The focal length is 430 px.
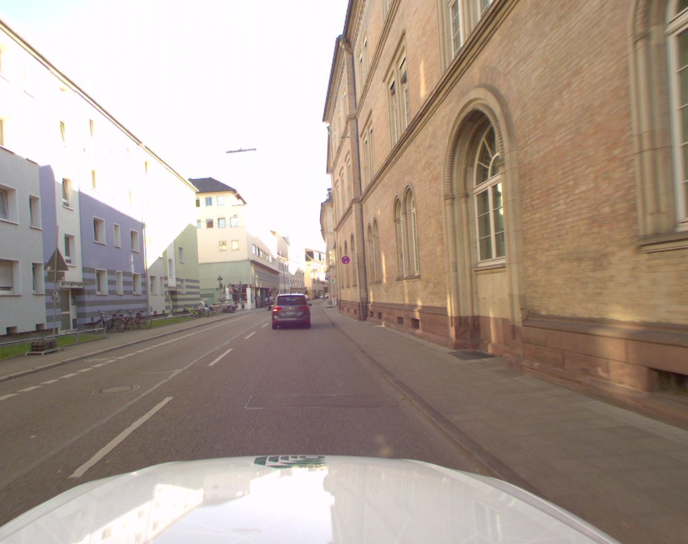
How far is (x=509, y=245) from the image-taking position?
7.56m

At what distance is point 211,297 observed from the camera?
55040 millimetres

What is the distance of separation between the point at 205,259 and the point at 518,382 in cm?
5274

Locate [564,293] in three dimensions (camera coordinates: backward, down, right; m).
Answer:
(-6.30, 0.30, 2.90)

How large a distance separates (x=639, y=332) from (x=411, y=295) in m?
9.01

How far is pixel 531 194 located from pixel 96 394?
7505 mm

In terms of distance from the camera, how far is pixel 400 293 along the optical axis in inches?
604

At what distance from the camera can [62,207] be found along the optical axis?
61.0 ft

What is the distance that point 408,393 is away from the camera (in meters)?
6.36

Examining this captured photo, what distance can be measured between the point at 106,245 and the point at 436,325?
19152 millimetres

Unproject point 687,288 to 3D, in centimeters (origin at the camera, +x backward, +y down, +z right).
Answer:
(-450, 17, 312)

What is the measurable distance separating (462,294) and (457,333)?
89 centimetres

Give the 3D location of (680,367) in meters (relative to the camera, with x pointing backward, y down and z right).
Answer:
(-4.48, 0.89, 3.07)

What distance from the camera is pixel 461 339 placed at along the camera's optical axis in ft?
32.0

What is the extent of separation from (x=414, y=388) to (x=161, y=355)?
7754mm

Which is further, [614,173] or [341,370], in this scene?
[341,370]

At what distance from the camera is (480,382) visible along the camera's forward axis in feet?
21.8

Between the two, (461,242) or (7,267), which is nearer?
(461,242)

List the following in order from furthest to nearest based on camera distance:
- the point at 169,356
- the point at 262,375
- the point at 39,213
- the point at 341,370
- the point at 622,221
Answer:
the point at 39,213
the point at 169,356
the point at 341,370
the point at 262,375
the point at 622,221

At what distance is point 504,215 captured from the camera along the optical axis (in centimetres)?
767

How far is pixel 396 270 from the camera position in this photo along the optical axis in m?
15.7

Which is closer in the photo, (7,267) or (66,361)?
(66,361)

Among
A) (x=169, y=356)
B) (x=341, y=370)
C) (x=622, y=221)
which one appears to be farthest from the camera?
(x=169, y=356)
